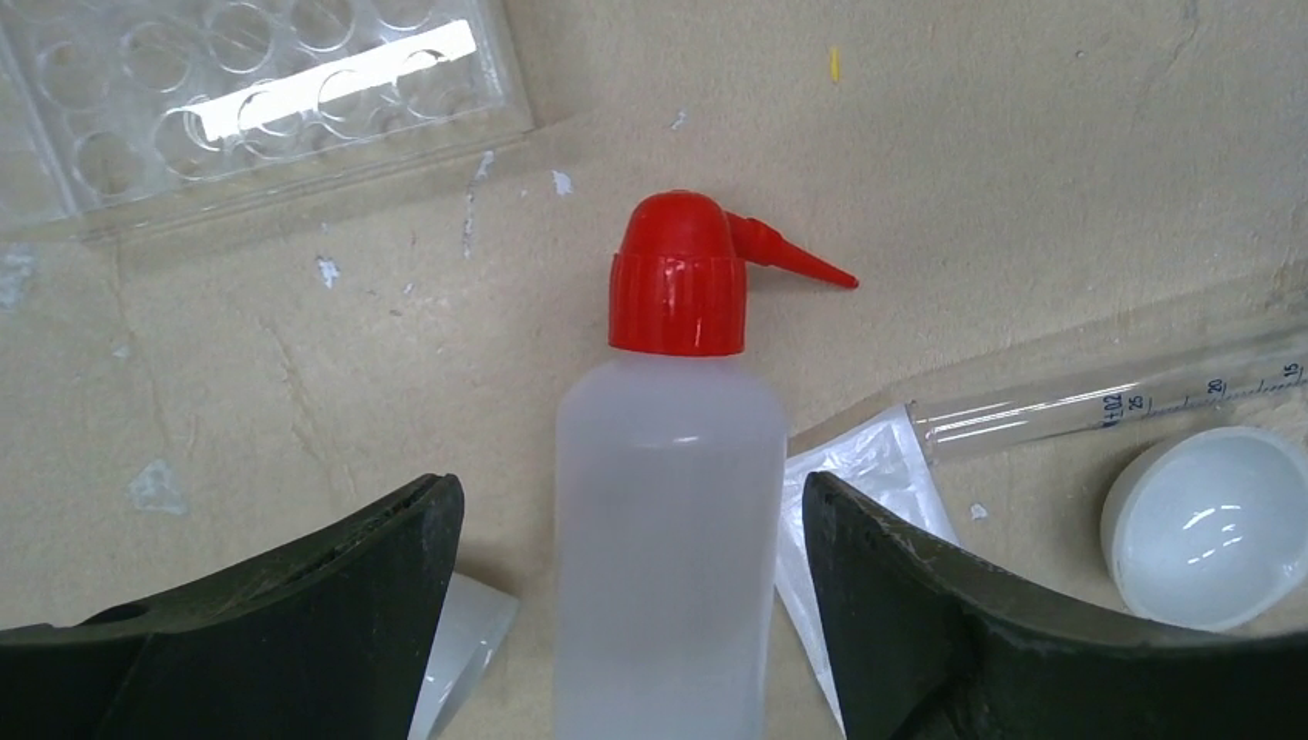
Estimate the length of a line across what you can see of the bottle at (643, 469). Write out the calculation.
True size ~ 5.9 cm
Endpoints: (556, 451), (780, 498)
Apparent size = sqrt((780 - 556)**2 + (498 - 451)**2) = 229 px
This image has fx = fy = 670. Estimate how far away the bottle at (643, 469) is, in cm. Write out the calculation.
Depth = focal length * true size / apparent size = 670 * 5.9 / 229 = 17.3 cm
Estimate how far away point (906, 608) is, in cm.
8.8
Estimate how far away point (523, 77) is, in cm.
18.2
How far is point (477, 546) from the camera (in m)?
0.20
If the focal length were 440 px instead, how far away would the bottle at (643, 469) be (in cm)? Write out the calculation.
Depth = focal length * true size / apparent size = 440 * 5.9 / 229 = 11.3 cm
